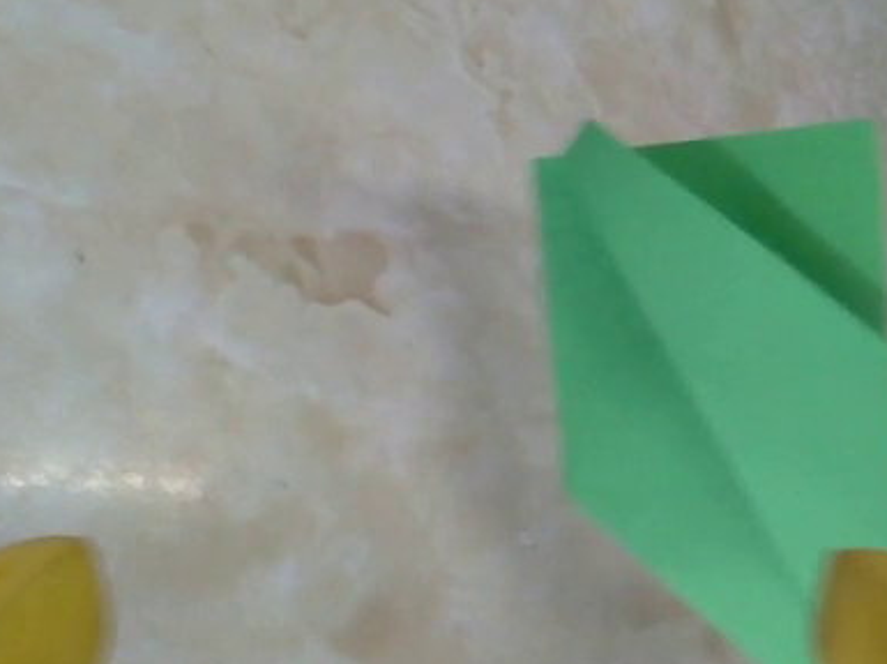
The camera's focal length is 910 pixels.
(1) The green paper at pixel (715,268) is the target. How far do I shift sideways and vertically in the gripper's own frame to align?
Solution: To center the green paper at pixel (715,268) on the tool axis, the gripper moves 0.064 meters right and 0.030 meters down.
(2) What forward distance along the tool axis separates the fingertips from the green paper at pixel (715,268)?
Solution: Only counting the approach direction, the green paper is forward of the fingertip plane by 0.135 meters.
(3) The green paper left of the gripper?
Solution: no
